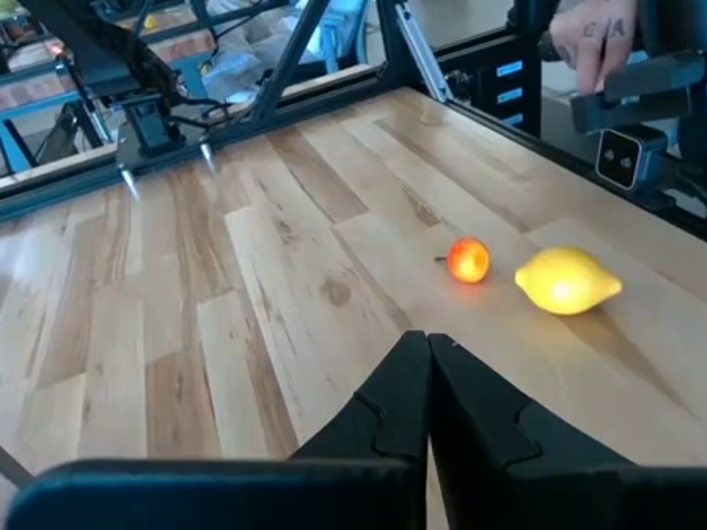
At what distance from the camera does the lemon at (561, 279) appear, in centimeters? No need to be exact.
It's 32 cm away.
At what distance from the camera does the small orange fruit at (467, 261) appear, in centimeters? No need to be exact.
It's 37 cm away.
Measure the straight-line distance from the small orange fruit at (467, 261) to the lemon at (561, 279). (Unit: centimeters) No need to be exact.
That's roughly 7 cm.
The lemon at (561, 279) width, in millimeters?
I'd estimate 45 mm.
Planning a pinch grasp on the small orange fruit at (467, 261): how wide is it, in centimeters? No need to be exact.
About 3 cm.
